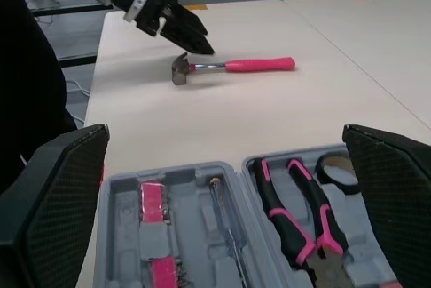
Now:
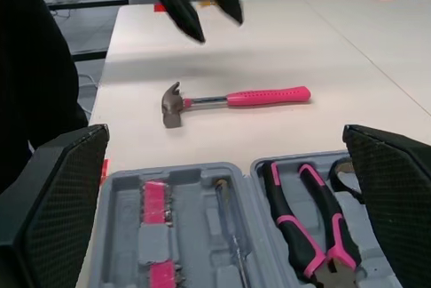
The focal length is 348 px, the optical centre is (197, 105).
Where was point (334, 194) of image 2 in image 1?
[321, 186]
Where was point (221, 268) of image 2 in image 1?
[219, 261]
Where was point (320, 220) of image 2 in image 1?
[309, 211]
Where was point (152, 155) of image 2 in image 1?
[146, 157]
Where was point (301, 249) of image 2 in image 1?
[293, 239]
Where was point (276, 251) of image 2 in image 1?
[269, 242]
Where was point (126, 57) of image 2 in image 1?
[115, 63]
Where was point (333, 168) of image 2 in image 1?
[320, 162]
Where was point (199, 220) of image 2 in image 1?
[195, 216]
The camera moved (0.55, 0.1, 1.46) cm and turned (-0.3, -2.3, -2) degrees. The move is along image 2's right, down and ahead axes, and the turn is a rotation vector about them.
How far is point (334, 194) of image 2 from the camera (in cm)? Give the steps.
Same point in image 1: (321, 186)
Lens distortion: small
Without the rotation = (321, 186) rotated by (0.3, 2.3, 2) degrees = (334, 190)
Disparity in y = 190 - 194 = -4 px, too small to triangulate
Depth by eye ≈ 28.1 cm
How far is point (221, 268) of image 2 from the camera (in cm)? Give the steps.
Same point in image 1: (219, 261)
Lens distortion: small
Without the rotation = (219, 261) rotated by (0.3, 2.3, 2) degrees = (228, 260)
Disparity in y = 260 - 268 = -8 px, too small to triangulate
Depth by eye ≈ 23.0 cm
